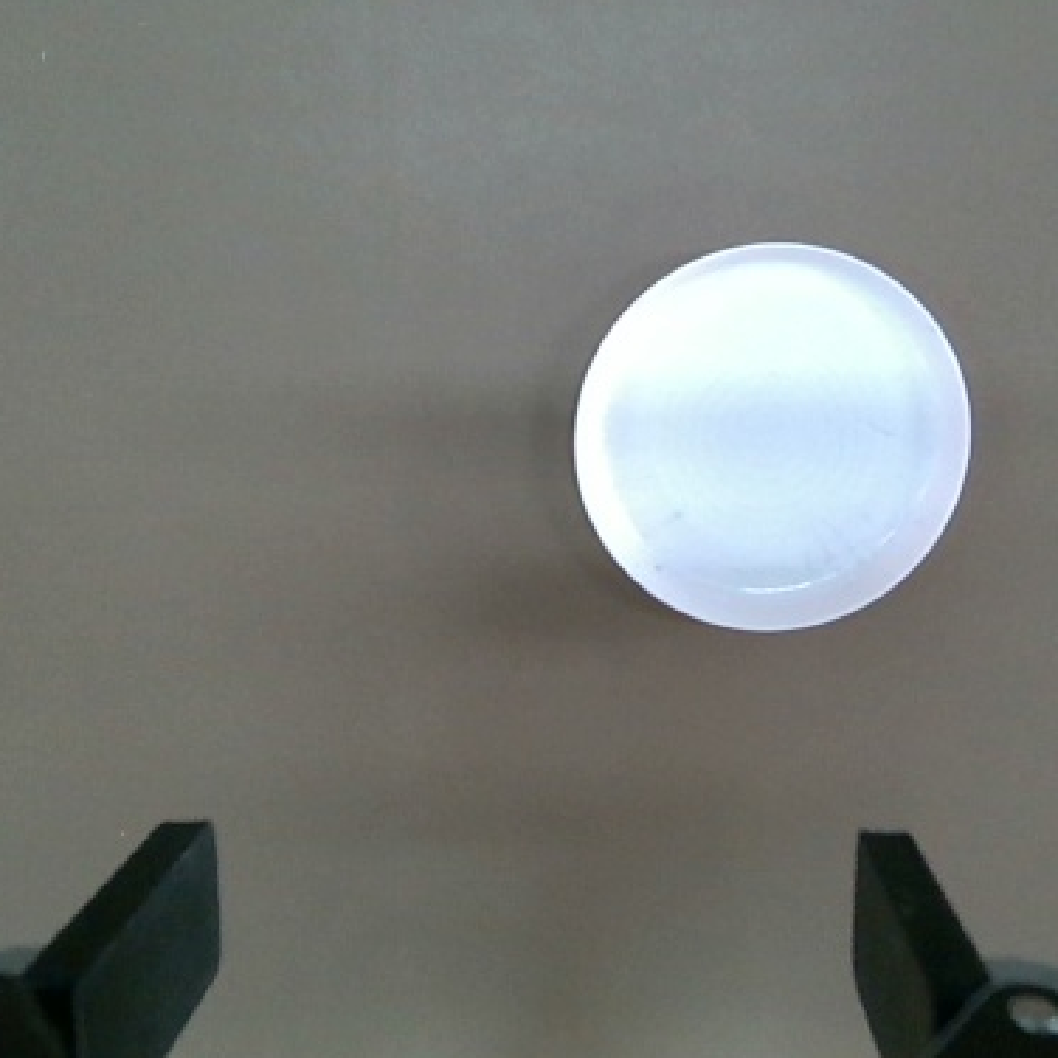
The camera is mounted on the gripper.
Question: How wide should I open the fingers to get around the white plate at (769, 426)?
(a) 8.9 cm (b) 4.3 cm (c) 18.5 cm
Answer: c

